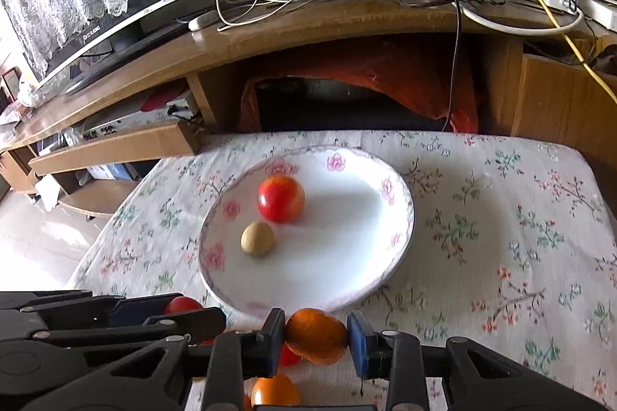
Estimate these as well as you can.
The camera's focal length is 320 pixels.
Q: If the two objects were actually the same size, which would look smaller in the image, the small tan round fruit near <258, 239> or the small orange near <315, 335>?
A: the small tan round fruit
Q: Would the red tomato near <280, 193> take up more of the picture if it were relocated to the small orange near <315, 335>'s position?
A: yes
